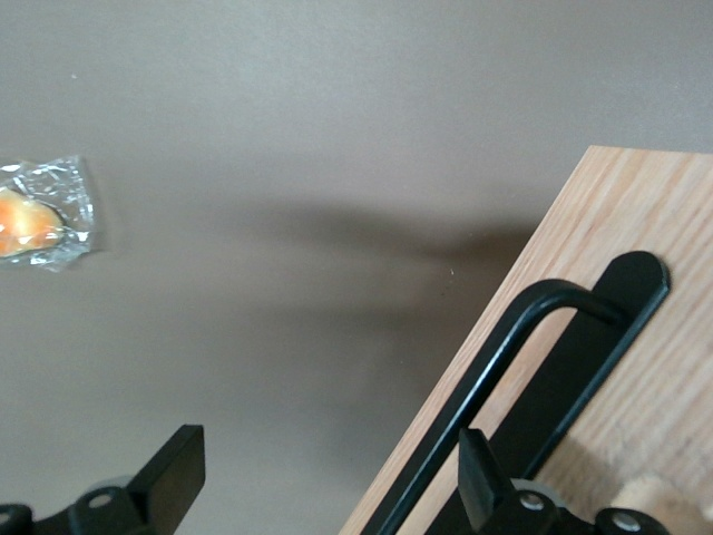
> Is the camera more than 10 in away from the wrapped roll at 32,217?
yes
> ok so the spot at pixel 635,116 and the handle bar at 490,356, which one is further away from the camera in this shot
Probably the spot at pixel 635,116.
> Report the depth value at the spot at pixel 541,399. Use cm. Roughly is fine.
Somewhere near 16 cm.
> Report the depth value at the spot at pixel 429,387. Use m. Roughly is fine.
Estimated at 0.45 m.
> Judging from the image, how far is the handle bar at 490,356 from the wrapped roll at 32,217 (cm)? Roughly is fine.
Straight line: 38 cm.
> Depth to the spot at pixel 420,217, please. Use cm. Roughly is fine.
39 cm.
